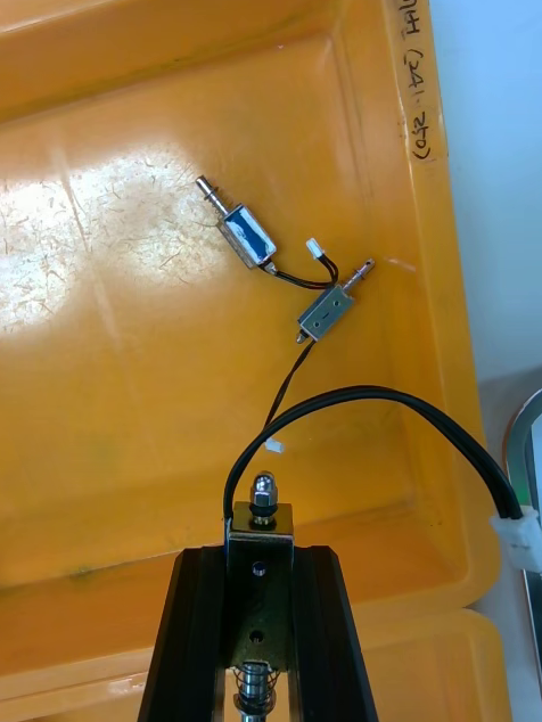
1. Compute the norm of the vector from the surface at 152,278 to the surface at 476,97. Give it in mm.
194
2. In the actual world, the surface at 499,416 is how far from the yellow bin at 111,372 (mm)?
235
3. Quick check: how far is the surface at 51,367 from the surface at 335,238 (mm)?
178
